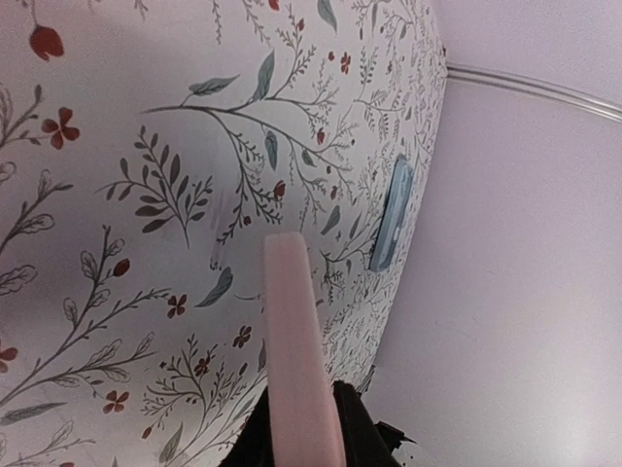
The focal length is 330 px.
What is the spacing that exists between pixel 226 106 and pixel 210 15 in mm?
41

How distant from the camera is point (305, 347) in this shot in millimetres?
65

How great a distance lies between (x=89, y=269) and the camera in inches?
3.86

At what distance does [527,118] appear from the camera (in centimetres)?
59.7

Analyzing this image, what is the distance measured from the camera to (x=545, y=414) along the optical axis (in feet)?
1.850

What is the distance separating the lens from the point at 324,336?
338 mm

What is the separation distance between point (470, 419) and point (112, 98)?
88.5 cm

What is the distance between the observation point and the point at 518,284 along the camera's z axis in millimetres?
610

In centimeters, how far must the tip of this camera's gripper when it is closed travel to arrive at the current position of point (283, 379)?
4.1

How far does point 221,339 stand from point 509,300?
66.3cm

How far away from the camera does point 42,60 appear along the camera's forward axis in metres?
0.064

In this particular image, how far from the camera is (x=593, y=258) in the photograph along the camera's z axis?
1.742ft

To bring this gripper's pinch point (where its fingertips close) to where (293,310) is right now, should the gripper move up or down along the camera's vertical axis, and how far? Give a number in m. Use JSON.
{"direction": "up", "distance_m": 0.034}

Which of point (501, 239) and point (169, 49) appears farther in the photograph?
point (501, 239)

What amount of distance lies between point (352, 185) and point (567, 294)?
0.613 metres

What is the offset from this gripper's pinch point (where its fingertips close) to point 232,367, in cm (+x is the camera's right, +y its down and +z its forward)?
(-4.9, 3.7, 10.3)

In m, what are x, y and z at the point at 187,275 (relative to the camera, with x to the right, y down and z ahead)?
(-0.055, 0.021, 0.143)

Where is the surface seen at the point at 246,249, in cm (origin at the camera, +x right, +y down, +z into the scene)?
(-3.4, 1.1, 17.9)

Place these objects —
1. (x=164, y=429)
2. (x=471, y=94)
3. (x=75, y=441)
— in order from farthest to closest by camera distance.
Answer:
(x=471, y=94), (x=164, y=429), (x=75, y=441)

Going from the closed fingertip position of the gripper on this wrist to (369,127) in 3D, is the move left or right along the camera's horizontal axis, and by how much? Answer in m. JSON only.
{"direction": "right", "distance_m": 0.056}

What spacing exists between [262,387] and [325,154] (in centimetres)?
18.6

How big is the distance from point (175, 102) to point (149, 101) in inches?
0.48

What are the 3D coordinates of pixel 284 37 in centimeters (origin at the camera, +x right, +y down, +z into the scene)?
(-1.3, -10.0, 15.3)

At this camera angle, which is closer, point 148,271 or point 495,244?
point 148,271

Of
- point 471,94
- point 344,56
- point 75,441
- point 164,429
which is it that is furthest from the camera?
point 471,94

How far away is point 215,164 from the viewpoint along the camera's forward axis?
0.462 feet

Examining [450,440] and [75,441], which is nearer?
[75,441]
